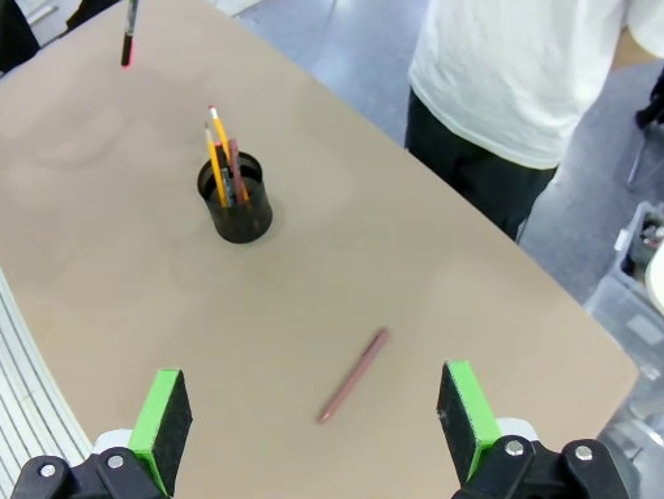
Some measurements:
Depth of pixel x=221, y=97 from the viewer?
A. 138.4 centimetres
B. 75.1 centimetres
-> B
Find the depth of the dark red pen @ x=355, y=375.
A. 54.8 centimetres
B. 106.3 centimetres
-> A
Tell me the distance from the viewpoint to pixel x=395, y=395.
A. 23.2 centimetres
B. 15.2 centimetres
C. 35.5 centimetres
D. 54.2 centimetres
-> D
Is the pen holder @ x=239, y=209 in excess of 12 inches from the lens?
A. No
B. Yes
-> B
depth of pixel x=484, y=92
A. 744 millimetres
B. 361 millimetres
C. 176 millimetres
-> A
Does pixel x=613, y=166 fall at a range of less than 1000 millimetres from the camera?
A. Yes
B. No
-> B
